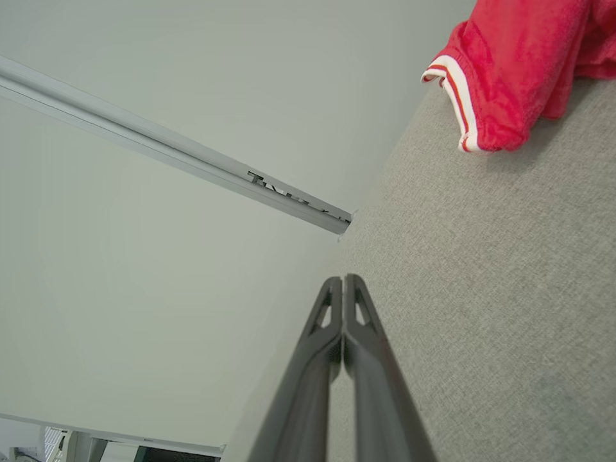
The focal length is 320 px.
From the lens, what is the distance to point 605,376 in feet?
0.36

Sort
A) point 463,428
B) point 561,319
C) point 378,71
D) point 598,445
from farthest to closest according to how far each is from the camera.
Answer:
point 378,71 → point 463,428 → point 561,319 → point 598,445

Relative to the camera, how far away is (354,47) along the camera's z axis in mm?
619

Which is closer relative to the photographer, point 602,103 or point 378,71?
point 602,103

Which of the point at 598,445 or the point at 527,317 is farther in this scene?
the point at 527,317

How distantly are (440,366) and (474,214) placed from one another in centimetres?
11.2

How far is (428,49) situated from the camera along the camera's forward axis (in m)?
0.63

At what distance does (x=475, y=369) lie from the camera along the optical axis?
6.66 inches

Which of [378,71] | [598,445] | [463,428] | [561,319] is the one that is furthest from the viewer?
[378,71]

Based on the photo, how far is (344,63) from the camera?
2.043 feet

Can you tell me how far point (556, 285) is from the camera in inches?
5.79

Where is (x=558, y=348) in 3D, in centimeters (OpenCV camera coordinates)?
(11.8, 5.5, 13.3)

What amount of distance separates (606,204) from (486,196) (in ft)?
0.28

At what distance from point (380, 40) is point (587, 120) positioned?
55.0 centimetres

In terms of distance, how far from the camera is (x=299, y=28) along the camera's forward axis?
58.6 centimetres

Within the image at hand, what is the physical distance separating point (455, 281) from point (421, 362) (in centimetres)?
6.4

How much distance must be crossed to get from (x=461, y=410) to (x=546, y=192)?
0.14m

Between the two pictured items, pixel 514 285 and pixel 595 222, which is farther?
pixel 514 285

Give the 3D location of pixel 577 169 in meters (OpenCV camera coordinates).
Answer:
(0.152, -0.035, 0.165)

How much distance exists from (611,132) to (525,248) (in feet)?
0.24

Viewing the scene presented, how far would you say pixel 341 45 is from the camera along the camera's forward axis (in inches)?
23.96

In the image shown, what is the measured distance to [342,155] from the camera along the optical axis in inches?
27.01

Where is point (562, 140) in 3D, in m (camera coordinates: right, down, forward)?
(0.158, -0.057, 0.185)
